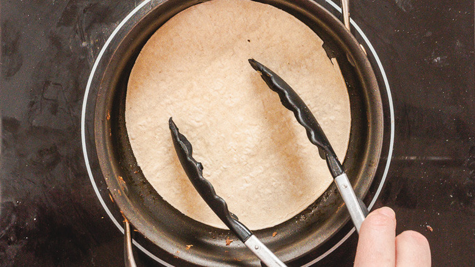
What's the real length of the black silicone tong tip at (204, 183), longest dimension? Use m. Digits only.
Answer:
0.102
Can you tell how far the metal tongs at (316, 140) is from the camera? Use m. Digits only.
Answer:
0.312
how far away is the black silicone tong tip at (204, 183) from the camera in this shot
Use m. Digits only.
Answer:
0.313
